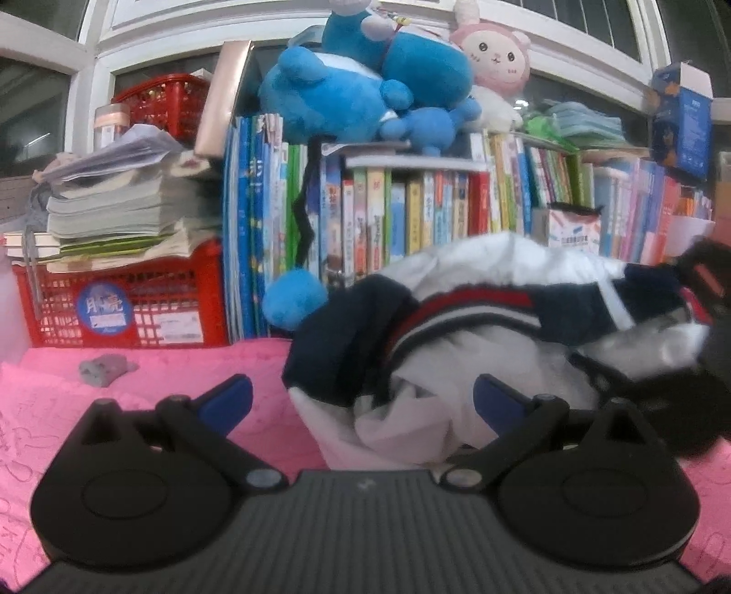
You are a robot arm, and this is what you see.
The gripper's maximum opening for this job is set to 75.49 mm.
**Distance of pixel (329,96) from the lens (millimetres)? A rough figure will do.**
368 mm

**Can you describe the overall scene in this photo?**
A crumpled white and dark garment lies on a pink patterned cloth, with black gripper fingers with blue tips in the foreground. Behind it is a row of colourful books, with plush toys piled on top and a red plastic basket full of papers to the left. Window panes with white frames are visible at the back.

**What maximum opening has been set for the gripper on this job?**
The maximum gripper opening is set to 75.49 mm.

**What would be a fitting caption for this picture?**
A robot gripper faces a crumpled garment on pink fabric, in front of books and plush toys.

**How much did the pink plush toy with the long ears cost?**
The photo gives no way to tell what the plush toy cost.

